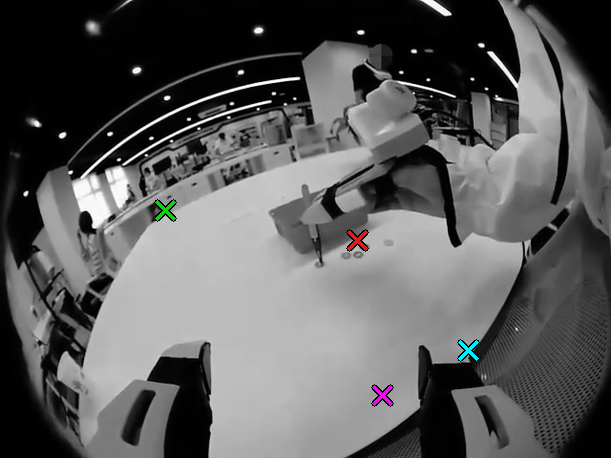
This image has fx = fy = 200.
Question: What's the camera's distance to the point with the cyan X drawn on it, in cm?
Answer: ~14.7 centimeters.

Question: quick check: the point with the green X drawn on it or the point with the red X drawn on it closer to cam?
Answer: The point with the red X drawn on it.

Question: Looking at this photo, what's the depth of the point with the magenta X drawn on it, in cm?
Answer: ~14.1 centimeters.

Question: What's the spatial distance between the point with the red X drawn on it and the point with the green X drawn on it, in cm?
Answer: ~279.4 centimeters.

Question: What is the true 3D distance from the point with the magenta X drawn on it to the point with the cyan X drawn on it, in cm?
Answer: ~10.3 centimeters.

